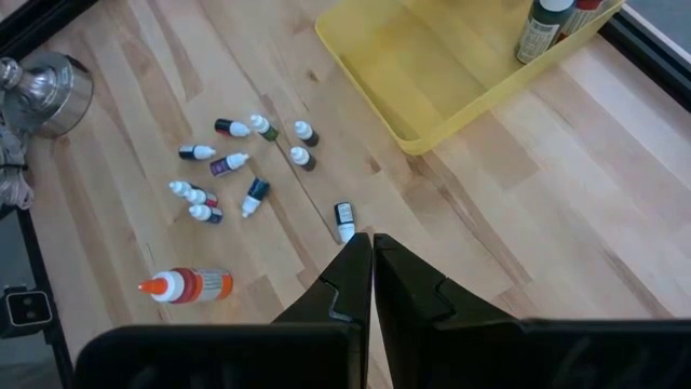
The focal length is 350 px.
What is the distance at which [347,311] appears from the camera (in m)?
0.06

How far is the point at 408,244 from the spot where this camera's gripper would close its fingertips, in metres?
0.27

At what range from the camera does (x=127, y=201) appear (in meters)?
0.47

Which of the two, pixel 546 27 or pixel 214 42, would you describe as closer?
pixel 546 27

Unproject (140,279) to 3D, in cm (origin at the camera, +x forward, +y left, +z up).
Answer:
(43.7, 25.3, -10.8)

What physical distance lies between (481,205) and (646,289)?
0.16m

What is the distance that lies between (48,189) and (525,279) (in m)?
0.64

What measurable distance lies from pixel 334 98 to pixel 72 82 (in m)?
0.39

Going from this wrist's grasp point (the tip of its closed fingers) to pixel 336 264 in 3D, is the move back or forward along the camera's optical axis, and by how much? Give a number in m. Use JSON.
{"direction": "back", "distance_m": 0.026}

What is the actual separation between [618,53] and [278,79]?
0.38 meters

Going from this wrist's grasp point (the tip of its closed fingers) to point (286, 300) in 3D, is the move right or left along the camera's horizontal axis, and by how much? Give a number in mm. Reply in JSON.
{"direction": "left", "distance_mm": 72}

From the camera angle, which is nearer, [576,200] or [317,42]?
[576,200]

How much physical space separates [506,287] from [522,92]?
0.21 metres

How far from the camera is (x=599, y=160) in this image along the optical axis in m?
0.34

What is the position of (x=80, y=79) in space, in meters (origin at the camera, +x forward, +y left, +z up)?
(0.518, 0.391, 0.169)

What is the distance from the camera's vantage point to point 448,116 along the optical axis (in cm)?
39.1

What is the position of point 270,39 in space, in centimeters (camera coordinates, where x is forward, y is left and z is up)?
(47.4, 9.8, 20.7)

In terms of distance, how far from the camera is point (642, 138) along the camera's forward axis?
340mm

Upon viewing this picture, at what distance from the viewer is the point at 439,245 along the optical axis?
0.36m

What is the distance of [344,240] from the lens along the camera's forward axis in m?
0.38

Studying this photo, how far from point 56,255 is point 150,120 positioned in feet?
0.74

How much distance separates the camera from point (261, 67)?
1.532 feet

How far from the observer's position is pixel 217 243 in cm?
42.3

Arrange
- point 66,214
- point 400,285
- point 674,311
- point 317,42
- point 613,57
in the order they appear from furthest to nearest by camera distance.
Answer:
point 66,214
point 317,42
point 613,57
point 674,311
point 400,285

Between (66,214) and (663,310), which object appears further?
(66,214)

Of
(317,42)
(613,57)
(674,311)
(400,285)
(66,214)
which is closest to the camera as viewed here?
(400,285)

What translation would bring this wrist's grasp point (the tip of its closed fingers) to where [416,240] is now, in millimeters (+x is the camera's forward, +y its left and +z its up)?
(260, -66, -31)
